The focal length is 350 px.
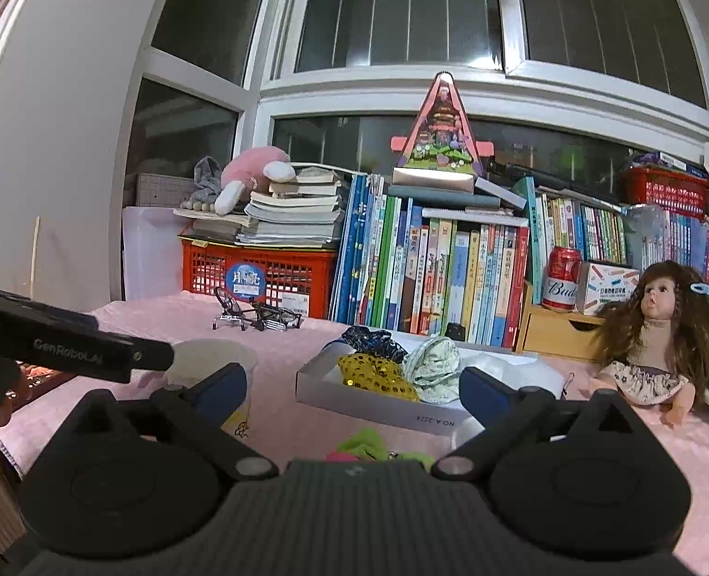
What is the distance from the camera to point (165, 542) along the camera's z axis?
0.03m

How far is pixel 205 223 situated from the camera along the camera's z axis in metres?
0.74

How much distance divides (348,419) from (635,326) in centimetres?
45.0

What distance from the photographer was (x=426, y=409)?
1.045ft

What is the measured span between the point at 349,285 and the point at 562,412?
1.991 feet

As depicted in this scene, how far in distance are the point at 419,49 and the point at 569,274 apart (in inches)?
30.49

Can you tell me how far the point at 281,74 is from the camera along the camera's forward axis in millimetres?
913

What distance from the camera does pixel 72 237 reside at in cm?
46.9

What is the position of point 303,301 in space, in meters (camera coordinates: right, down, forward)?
(-0.101, 0.027, 0.682)

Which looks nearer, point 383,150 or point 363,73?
point 363,73

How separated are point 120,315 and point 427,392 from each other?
0.56m

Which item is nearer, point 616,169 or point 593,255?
point 593,255

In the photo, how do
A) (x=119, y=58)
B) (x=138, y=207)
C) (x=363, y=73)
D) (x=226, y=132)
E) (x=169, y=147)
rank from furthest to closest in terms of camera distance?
1. (x=226, y=132)
2. (x=363, y=73)
3. (x=169, y=147)
4. (x=138, y=207)
5. (x=119, y=58)

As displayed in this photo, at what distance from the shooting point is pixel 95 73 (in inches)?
16.15

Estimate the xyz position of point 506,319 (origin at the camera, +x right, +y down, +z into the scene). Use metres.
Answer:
(0.293, 0.062, 0.624)

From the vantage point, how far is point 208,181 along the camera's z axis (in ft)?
2.55

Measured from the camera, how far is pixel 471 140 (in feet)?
2.13

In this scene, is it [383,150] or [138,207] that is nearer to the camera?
[138,207]

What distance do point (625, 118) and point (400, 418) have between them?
87.9 centimetres

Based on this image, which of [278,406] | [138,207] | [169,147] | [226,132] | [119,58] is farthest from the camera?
[226,132]

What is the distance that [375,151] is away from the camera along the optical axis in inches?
36.69

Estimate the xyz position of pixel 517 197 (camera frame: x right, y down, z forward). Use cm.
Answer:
(30.5, -17.0, 58.4)

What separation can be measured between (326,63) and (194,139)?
0.49m
